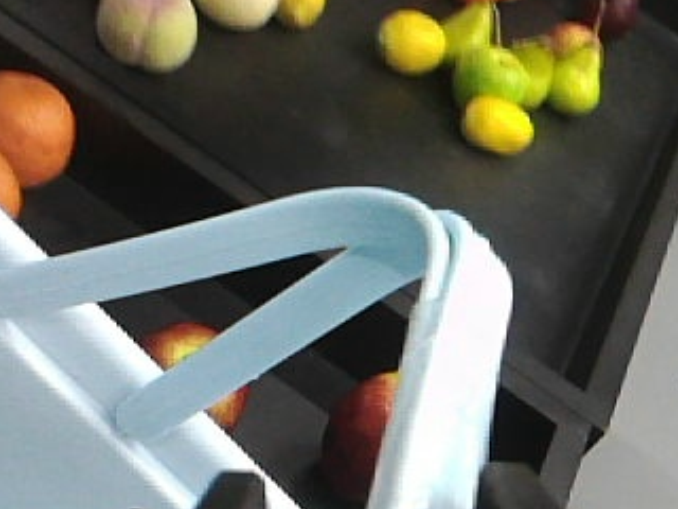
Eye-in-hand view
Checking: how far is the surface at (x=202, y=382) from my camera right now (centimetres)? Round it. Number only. 23
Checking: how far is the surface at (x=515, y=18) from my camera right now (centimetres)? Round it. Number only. 144
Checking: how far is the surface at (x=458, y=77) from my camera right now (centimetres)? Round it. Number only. 116
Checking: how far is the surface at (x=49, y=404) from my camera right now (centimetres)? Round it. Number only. 25
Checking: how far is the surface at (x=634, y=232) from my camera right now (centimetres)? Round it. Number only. 105
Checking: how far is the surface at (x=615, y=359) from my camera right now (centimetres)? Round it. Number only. 80
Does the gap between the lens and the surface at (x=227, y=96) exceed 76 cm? yes
